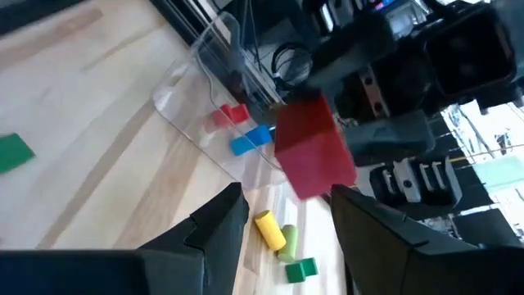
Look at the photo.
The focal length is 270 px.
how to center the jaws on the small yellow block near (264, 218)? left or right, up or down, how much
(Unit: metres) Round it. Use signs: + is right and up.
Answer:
[-0.01, -0.20]
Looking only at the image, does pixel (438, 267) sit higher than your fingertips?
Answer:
no
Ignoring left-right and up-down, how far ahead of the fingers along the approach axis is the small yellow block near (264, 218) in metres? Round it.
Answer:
0.26
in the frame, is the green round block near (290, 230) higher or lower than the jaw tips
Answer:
lower
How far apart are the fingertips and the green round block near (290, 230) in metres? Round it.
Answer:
0.39
